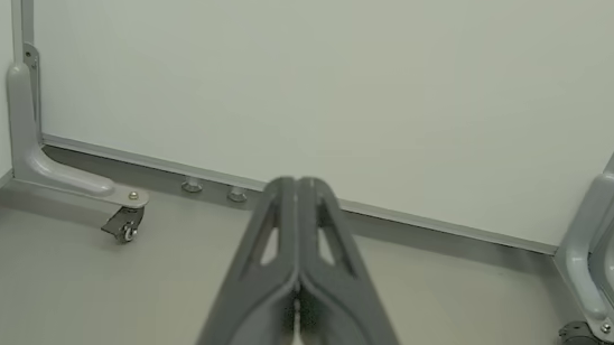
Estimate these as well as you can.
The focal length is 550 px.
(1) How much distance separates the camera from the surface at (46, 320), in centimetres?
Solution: 70.4
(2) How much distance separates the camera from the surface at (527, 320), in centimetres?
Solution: 90.6
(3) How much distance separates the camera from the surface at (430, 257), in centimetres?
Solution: 100.3
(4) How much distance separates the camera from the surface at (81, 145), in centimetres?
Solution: 93.7
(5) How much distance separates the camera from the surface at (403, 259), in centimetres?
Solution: 98.0
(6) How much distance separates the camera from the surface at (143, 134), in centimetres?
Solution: 92.2
